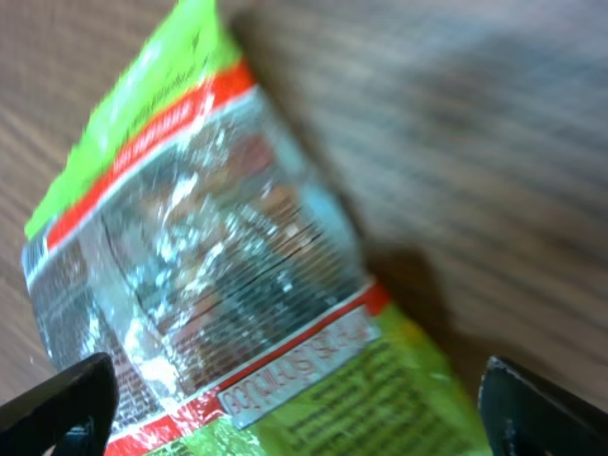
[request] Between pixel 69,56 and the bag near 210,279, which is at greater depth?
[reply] Pixel 69,56.
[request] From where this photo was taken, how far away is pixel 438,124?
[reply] Roughly 0.127 meters.
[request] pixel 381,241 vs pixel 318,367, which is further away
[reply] Pixel 381,241.
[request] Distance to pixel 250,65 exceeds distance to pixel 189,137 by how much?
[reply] Roughly 0.024 meters.
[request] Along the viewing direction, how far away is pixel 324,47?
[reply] Roughly 0.133 meters.
